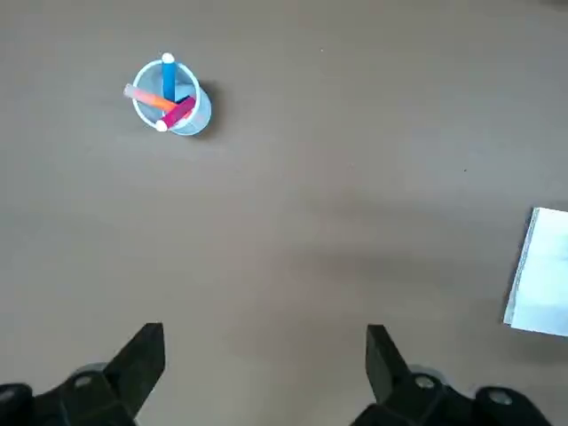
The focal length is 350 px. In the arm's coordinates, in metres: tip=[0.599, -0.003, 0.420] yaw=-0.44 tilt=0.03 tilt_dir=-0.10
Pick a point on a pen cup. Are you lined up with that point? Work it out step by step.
Pen cup: at (171, 98)
Spot straight below the gripper: (278, 218)
Gap right in the picture ≈ -0.152 m
Gap up in the picture ≈ 0.180 m
Picture right, in the arm's axes = (cos(yaw), sin(yaw)) = (cos(-0.44), sin(-0.44)) = (0.905, -0.426)
Picture up, in the arm's axes = (-sin(yaw), cos(yaw)) = (0.426, 0.905)
Move = gap right × picture right + gap up × picture up = -0.152 × (0.905, -0.426) + 0.180 × (0.426, 0.905) = (-0.061, 0.228) m
Goal = tip + move = (0.599, -0.003) + (-0.061, 0.228) = (0.538, 0.225) m
Distance to move = √((-0.061)² + 0.228²) = 0.236 m
Lined up (within 0.02 m)? 0.236 ≥ 0.02, so no
